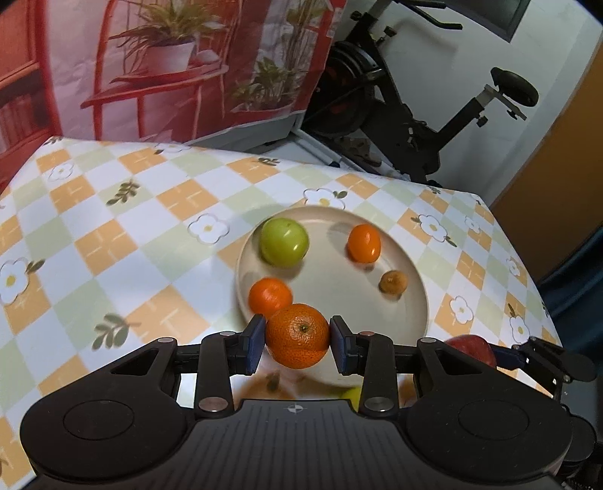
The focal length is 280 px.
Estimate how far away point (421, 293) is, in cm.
28.1
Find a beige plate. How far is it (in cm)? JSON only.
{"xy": [329, 283], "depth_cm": 28.5}
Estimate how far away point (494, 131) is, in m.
1.021
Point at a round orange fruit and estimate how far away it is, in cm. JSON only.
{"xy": [271, 295], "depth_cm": 22.7}
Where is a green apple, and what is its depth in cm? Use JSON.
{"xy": [283, 239], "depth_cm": 25.3}
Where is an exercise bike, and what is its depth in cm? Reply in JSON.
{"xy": [344, 104], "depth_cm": 116.1}
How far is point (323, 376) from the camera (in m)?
0.207
